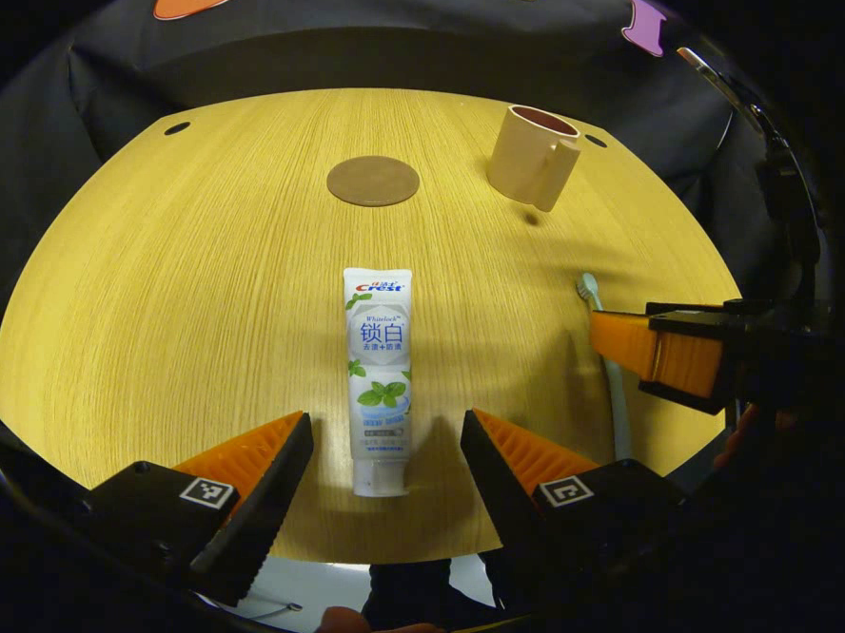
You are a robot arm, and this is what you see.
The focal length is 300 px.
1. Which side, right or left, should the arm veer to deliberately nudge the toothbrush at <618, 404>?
right
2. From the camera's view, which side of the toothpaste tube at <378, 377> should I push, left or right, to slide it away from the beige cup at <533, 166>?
right
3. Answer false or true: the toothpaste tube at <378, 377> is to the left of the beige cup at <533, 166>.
true
